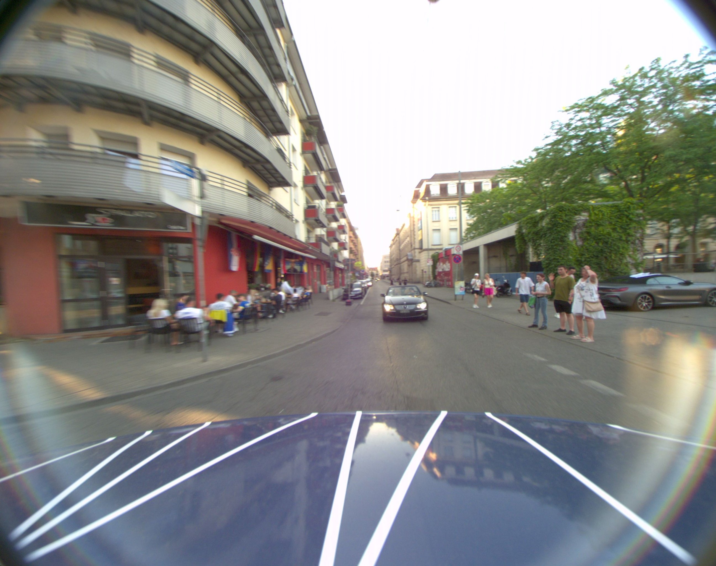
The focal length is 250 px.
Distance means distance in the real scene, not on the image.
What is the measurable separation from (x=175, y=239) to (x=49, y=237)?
9.83 ft

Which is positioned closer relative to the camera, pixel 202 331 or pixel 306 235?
pixel 202 331

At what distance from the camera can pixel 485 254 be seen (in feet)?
72.9

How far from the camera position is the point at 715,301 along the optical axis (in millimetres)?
9441

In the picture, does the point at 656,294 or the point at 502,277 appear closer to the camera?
the point at 656,294

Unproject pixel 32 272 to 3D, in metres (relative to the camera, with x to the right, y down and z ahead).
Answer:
(-9.54, -0.40, 7.34)

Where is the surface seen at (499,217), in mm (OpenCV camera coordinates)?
(14081, -6784, 25190)

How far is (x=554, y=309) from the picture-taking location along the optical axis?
6.85 metres

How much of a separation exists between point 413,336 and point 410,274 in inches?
2192

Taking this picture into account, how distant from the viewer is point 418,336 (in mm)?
7441

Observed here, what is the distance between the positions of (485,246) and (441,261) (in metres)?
14.6

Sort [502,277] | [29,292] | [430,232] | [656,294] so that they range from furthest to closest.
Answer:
[430,232]
[502,277]
[656,294]
[29,292]

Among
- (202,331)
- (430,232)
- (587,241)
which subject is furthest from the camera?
(430,232)

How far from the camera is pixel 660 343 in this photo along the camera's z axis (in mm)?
5918

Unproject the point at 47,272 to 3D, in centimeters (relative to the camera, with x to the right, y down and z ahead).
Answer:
(-910, -40, 734)

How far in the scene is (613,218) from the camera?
12.8 meters

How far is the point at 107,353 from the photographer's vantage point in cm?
625

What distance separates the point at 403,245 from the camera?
78537 mm

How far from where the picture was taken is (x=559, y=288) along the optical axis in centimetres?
679

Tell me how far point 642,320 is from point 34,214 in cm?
1803

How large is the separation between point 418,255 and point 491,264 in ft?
115

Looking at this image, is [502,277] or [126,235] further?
[502,277]

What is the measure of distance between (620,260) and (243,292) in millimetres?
18607
